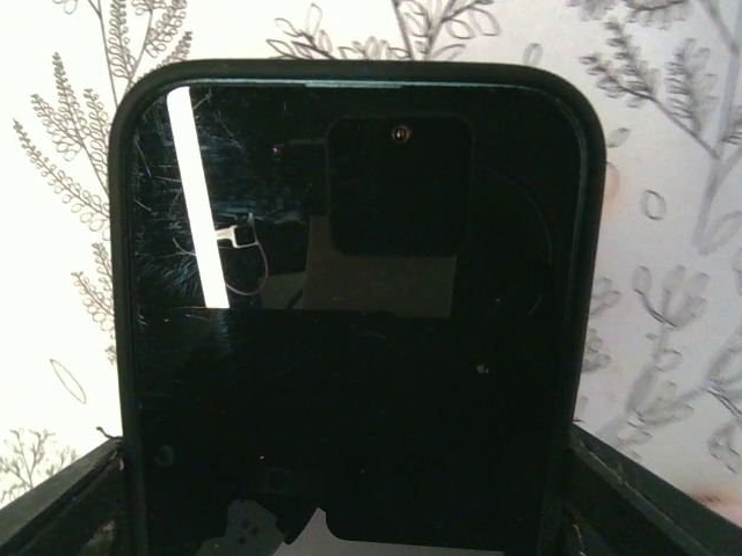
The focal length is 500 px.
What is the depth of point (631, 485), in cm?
6.7
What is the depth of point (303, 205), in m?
0.08
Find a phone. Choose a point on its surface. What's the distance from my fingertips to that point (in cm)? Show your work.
Where the fingertips would meet: pixel (342, 459), depth: about 9.5 cm
Phone: pixel (356, 203), depth: about 7.8 cm
Forward = object depth - fingertip depth = 7.8 - 9.5 = -1.7 cm
Right of the fingertips: about 0.2 cm
Down from the fingertips: about -4.6 cm
Total distance = sqrt(forward^2 + right^2 + down^2) = sqrt((-1.7)^2 + 0.2^2 + (-4.6)^2) = 4.9 cm
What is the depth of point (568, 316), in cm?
8.0
